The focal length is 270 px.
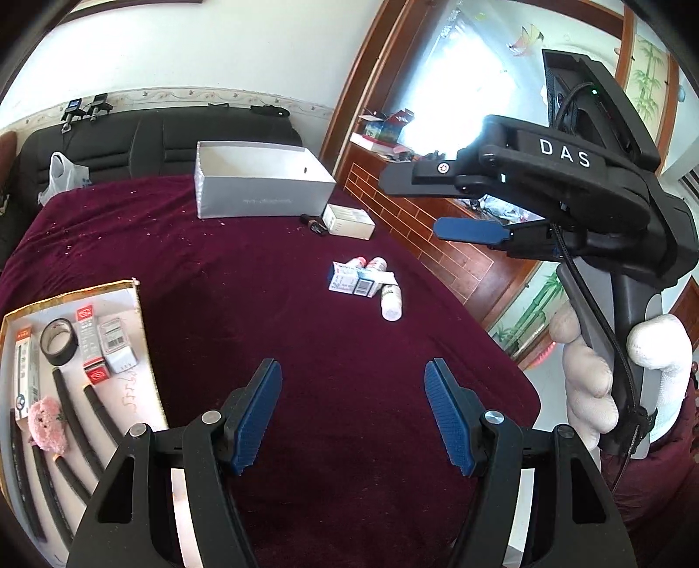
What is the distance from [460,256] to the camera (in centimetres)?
104.1

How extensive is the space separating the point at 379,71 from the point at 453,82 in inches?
16.83

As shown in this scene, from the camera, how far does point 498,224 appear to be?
165 mm

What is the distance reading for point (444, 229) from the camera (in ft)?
0.62

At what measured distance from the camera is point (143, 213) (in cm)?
38.5

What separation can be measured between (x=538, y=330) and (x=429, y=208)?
2.383 feet

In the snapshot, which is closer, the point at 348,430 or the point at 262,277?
the point at 348,430

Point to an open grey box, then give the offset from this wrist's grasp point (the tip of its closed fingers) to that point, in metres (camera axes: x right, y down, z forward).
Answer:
(262, 195), offset (-0.172, -0.233, 0.347)

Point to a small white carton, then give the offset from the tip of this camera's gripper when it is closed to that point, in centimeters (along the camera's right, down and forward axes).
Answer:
[350,221], offset (-0.2, -19.7, 43.3)

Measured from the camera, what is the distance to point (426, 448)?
26.7 centimetres

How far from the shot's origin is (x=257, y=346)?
30.0 cm

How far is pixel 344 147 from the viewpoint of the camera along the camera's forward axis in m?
1.46

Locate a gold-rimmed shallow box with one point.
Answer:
(144,350)

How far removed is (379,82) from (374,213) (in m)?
0.82

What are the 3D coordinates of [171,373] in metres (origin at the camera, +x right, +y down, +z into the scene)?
(-0.187, 0.081, 0.227)

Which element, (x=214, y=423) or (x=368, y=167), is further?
(x=368, y=167)

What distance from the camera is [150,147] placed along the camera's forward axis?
897mm

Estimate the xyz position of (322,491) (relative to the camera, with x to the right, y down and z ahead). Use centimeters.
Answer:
(-2.6, 17.9, 19.9)

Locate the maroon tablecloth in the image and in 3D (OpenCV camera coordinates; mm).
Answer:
[245, 280], at (-156, -24, 374)

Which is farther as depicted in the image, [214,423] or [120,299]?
[120,299]

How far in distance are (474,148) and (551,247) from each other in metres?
0.11
